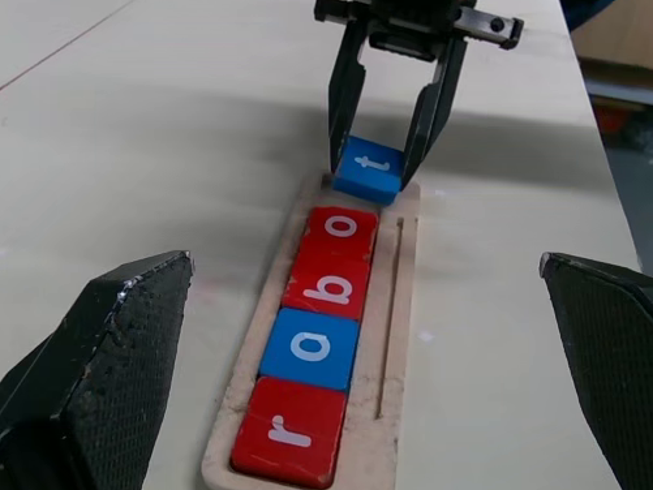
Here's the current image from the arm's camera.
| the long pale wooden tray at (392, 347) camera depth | 0.20 meters. |
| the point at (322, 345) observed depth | 0.19 meters. |
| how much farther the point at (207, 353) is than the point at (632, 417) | 0.12 meters. |
